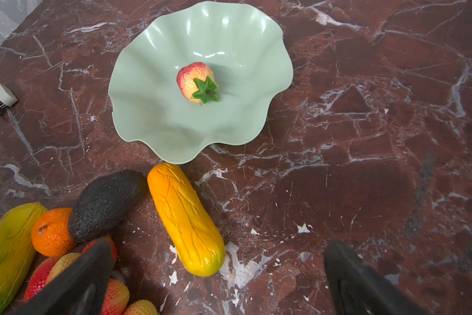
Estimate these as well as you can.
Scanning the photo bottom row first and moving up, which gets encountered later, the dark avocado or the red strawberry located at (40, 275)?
The dark avocado.
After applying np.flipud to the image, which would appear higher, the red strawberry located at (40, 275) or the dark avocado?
The red strawberry.
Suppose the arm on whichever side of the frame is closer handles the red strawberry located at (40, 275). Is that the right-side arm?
No.
